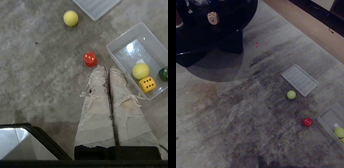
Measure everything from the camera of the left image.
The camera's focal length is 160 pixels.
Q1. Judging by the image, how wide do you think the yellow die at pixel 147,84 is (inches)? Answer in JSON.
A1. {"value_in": 2.3}

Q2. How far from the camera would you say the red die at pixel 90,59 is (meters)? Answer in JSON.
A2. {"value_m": 0.626}

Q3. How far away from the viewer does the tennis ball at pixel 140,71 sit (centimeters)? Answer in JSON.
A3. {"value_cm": 58.7}

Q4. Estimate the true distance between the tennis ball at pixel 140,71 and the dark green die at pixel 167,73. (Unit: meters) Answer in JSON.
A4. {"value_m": 0.101}

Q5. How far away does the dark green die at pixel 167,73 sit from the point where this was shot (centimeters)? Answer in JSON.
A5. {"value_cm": 58.5}

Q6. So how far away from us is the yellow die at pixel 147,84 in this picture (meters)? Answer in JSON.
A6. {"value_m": 0.580}

